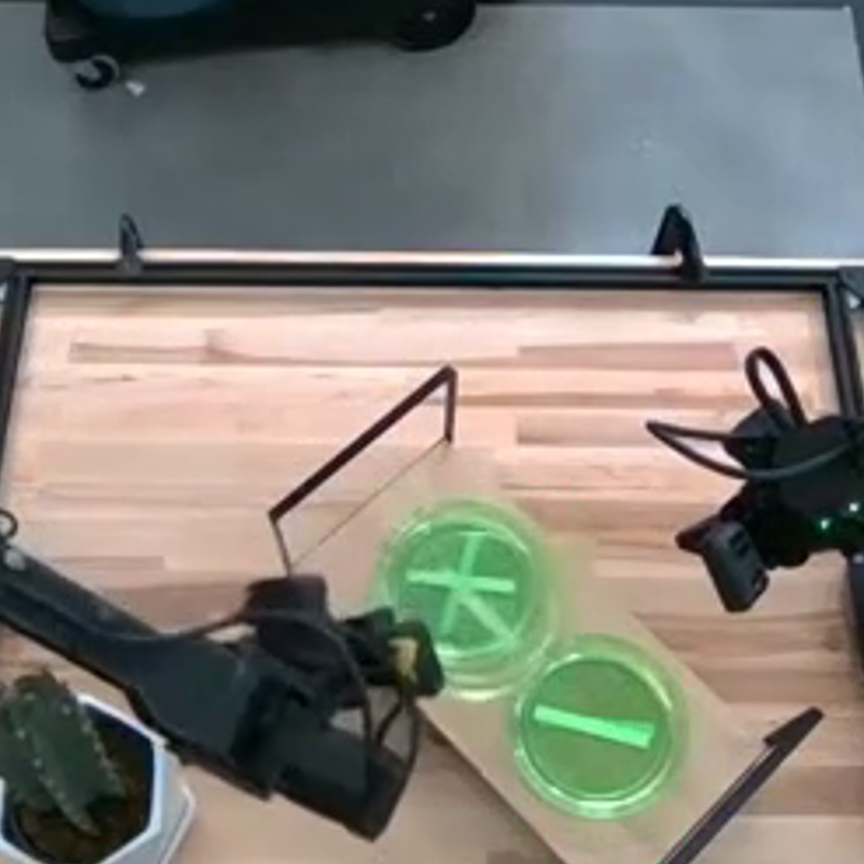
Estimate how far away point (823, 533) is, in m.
0.764
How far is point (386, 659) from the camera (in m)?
0.794
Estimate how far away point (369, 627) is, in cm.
83.5
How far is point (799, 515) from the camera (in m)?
0.771
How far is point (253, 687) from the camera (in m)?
0.696
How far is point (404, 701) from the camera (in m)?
0.801
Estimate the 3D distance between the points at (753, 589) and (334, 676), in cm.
29.8
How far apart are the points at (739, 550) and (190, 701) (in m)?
0.371
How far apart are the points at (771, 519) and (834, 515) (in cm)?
4.6
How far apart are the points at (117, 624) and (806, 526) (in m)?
0.464
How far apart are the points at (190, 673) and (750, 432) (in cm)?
40.8
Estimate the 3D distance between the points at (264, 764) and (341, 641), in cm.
12.7
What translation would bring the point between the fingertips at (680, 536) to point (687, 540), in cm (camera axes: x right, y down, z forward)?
0.3, 0.2, -1.2
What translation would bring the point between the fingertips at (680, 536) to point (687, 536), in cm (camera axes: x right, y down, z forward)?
0.2, -0.1, -1.4
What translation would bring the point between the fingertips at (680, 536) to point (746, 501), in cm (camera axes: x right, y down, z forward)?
3.9, -2.9, -4.2
